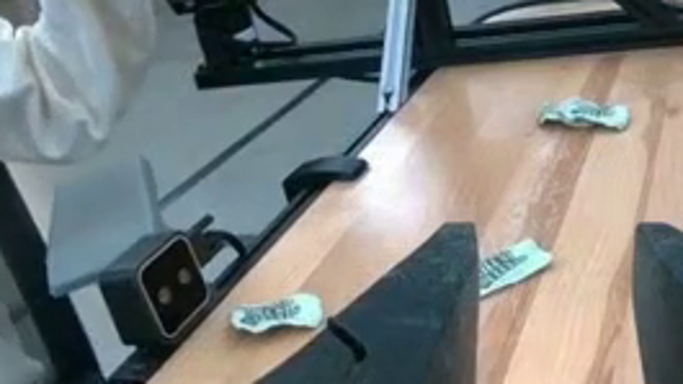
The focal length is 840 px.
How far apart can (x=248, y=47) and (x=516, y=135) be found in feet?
1.311

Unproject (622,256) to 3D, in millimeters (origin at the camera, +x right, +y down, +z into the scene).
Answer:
(147, 34, 425)

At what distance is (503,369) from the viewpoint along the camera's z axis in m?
0.372

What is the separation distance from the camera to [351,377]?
0.067 meters

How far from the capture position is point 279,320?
452mm

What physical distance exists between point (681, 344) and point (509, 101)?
1.975 ft

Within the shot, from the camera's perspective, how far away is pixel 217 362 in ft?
1.446

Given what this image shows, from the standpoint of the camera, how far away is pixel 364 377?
6.7 cm

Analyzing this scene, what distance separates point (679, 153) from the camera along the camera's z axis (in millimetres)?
513

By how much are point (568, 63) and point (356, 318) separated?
68.7 cm

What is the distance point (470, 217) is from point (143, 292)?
0.623 feet

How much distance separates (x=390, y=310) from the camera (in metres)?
0.080

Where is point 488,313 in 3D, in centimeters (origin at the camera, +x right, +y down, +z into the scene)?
(7.4, 5.9, 41.3)

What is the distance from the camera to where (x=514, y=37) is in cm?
78.4

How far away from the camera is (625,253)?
1.402 ft

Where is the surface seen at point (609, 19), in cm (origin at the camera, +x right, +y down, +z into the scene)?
(25.0, -16.0, 74.3)
